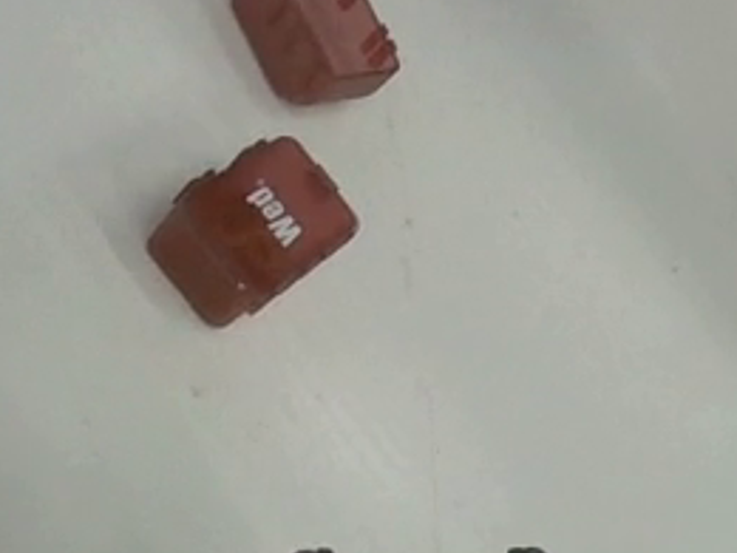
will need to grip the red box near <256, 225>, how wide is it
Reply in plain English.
1 in or so.

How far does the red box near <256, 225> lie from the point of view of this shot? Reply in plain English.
9 in.

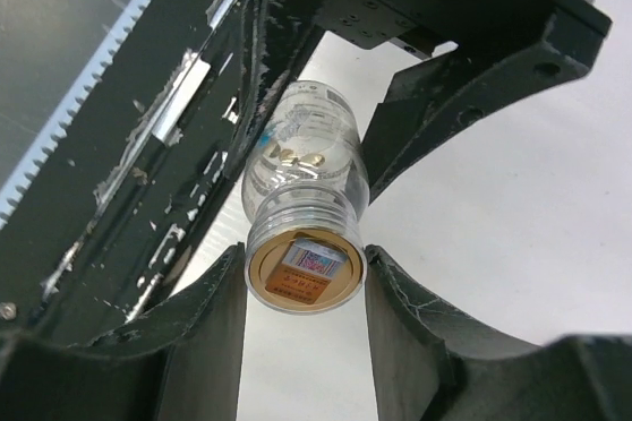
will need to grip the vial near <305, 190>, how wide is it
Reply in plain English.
2 in or so.

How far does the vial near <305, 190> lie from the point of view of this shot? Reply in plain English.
6 in.

